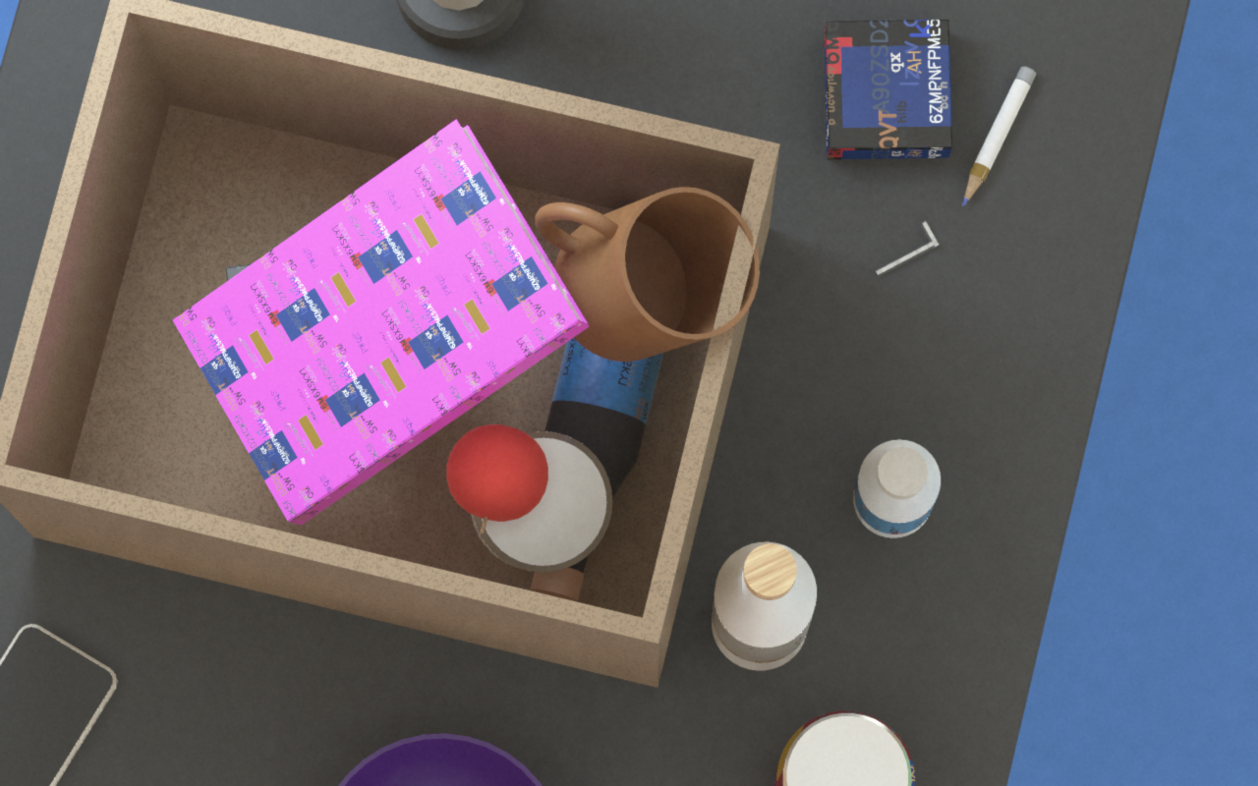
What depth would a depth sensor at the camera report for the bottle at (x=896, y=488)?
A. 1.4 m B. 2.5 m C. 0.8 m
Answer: B.
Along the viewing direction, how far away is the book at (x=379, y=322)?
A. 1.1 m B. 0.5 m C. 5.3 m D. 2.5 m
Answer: D.
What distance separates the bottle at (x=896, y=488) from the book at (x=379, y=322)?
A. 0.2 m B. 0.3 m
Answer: B.
